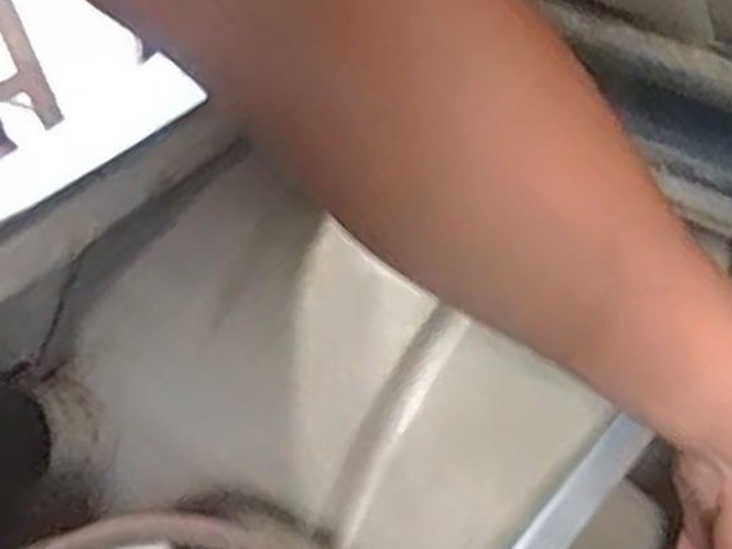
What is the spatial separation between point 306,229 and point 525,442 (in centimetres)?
15.7

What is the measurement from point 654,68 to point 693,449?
0.531 ft

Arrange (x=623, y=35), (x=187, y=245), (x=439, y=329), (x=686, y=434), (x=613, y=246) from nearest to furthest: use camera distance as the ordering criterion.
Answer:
1. (x=613, y=246)
2. (x=686, y=434)
3. (x=623, y=35)
4. (x=439, y=329)
5. (x=187, y=245)

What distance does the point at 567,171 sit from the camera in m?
0.279

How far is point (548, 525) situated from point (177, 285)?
0.261 metres

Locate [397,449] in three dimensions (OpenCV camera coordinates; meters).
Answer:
(0.015, 0.081, 0.432)

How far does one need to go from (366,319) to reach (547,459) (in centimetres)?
11.1

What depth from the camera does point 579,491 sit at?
0.326 m

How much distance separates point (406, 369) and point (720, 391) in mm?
169

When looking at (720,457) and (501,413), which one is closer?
(720,457)

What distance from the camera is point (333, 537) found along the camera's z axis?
434 millimetres

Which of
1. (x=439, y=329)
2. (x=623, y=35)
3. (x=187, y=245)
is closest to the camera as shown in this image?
(x=623, y=35)

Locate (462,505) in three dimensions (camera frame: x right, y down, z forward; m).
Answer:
(0.043, 0.103, 0.414)

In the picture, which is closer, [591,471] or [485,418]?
[591,471]

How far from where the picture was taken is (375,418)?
1.445ft

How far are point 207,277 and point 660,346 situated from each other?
0.901ft

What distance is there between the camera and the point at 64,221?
1.457 ft

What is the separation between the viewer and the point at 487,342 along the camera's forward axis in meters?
0.425

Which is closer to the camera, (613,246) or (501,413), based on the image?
(613,246)

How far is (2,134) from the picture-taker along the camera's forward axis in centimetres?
215.1

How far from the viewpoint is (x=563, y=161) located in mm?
277

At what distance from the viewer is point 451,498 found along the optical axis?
1.365 feet

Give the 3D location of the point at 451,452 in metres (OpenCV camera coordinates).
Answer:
(0.039, 0.081, 0.422)
